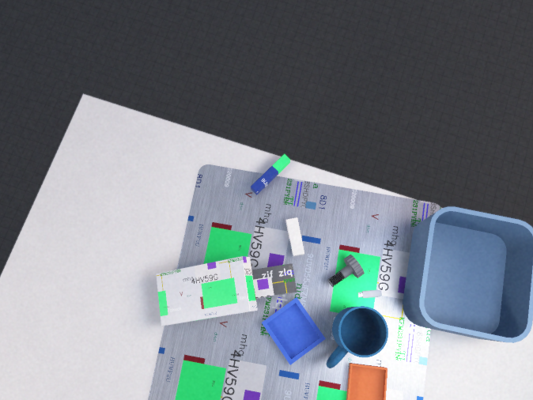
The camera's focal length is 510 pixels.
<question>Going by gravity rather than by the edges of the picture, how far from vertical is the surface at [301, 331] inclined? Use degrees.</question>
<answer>90 deg</answer>
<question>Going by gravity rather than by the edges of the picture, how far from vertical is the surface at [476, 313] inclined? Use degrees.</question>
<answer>90 deg</answer>
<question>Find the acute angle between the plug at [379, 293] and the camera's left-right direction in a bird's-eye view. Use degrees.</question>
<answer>4 deg</answer>
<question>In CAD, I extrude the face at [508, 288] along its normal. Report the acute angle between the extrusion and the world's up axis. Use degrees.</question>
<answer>90 deg</answer>
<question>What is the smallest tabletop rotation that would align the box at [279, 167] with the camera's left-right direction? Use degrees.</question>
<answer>45 deg</answer>
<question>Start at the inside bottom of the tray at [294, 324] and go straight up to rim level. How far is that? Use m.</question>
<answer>0.008 metres</answer>
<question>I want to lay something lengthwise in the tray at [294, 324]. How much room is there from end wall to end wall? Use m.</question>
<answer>0.067 metres</answer>
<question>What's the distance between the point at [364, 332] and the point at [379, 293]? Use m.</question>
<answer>0.066 metres</answer>
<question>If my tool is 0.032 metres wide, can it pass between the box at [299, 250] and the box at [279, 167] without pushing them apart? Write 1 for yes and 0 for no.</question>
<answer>1</answer>
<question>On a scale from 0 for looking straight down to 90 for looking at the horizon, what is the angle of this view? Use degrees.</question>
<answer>12 deg</answer>
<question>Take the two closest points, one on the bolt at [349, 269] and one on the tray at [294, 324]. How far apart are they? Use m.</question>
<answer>0.057 metres</answer>
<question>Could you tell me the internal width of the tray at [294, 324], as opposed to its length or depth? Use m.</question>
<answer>0.057 metres</answer>
